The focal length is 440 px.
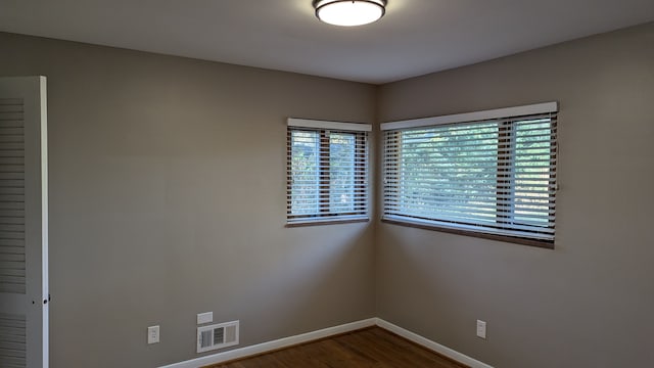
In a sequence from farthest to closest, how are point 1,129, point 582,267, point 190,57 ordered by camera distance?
point 190,57 > point 582,267 > point 1,129

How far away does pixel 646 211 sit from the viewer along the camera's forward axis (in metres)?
2.52

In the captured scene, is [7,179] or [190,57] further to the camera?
[190,57]

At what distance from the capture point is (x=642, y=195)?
8.33ft

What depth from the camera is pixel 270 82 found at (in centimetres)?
374

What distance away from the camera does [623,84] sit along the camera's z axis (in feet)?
8.55

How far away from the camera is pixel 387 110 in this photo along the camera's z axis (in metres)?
4.30

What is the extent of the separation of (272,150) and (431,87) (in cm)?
149

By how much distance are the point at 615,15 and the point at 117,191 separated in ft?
10.7

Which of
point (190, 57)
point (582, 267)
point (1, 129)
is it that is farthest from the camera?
point (190, 57)

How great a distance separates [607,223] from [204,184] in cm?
279

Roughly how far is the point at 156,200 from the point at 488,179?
98.9 inches

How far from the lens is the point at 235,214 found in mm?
3598

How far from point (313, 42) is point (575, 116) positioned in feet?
5.80

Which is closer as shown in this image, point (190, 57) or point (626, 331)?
point (626, 331)

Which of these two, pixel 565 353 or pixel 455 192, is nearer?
pixel 565 353

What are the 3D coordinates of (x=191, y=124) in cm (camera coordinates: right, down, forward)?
(-104, -46, 337)

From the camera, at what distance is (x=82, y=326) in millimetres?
3008

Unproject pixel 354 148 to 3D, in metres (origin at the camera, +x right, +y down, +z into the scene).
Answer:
(0.27, -0.35, 4.32)

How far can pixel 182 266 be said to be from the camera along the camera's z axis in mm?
3369

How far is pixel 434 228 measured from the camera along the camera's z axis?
3807 millimetres

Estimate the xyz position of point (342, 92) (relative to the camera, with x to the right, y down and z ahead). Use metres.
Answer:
(0.15, -0.87, 4.18)

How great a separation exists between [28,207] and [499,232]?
3059 mm
